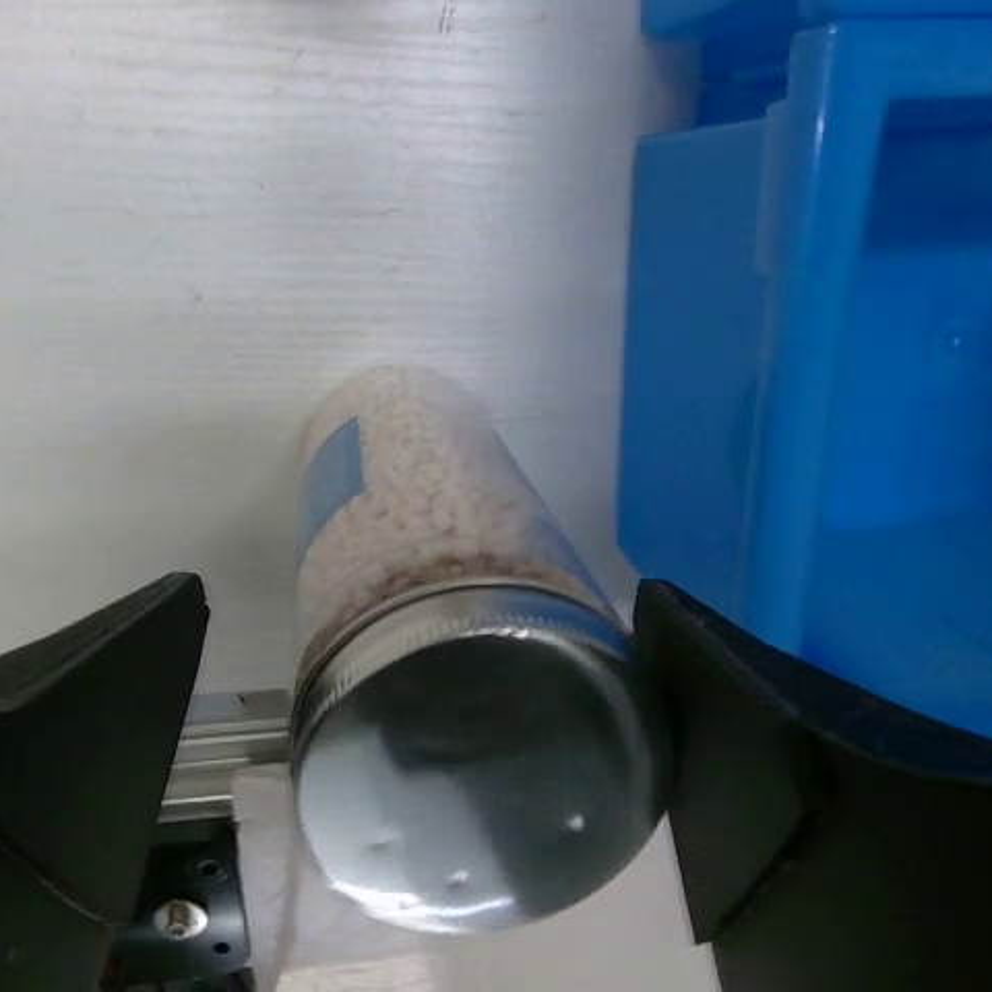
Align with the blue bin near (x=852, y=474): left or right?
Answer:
Right
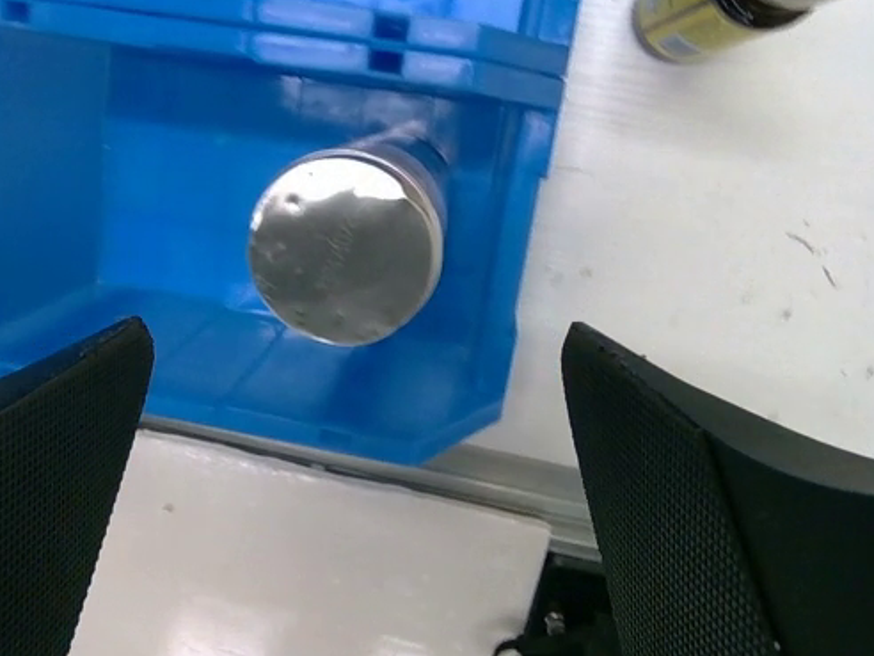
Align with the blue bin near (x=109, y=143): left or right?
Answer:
Left
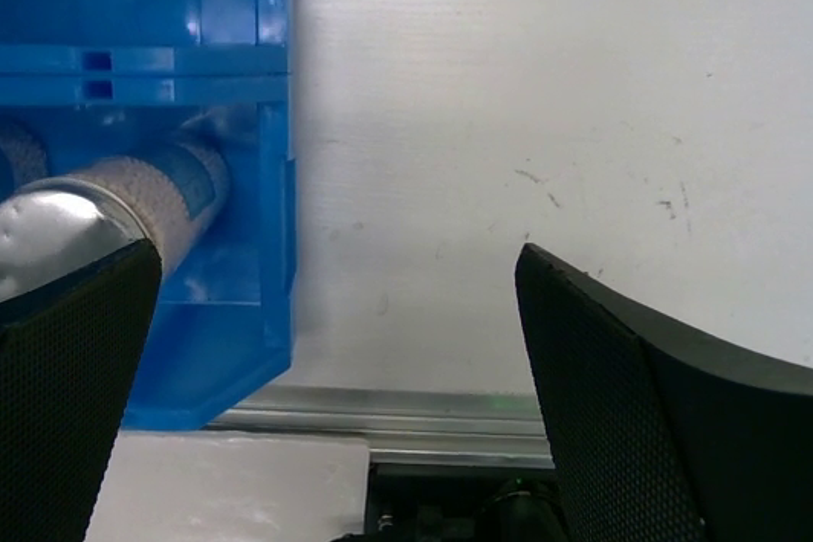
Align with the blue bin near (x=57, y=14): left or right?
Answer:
Left
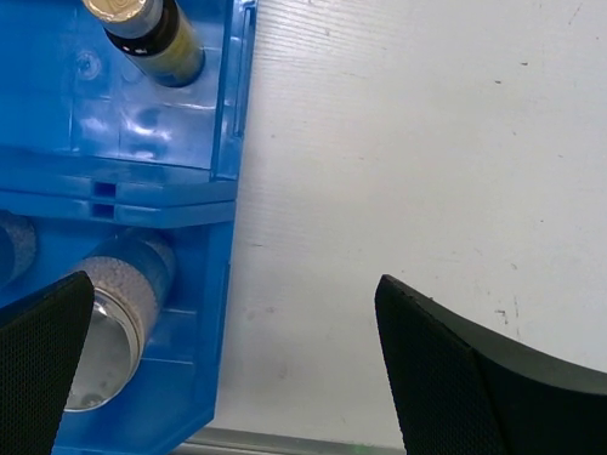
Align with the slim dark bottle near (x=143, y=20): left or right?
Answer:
Left
